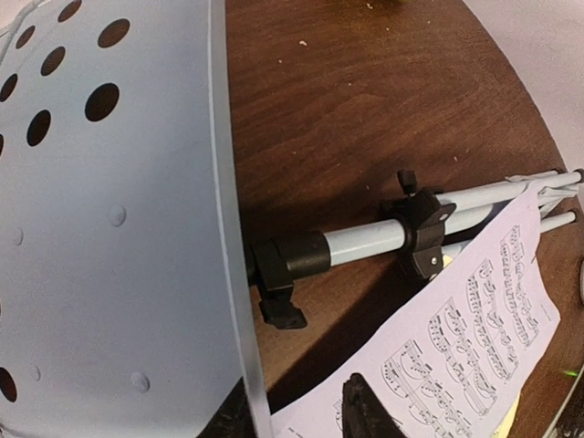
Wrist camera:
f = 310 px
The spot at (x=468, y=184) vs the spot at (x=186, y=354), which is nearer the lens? spot at (x=186, y=354)
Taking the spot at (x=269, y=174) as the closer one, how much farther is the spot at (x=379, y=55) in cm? 5.0
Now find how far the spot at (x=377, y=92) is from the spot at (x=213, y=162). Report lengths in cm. 19.4
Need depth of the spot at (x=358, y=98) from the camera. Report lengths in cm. 23.5
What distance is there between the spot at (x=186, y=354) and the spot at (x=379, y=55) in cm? 28.3
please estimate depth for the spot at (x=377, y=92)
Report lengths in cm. 24.2
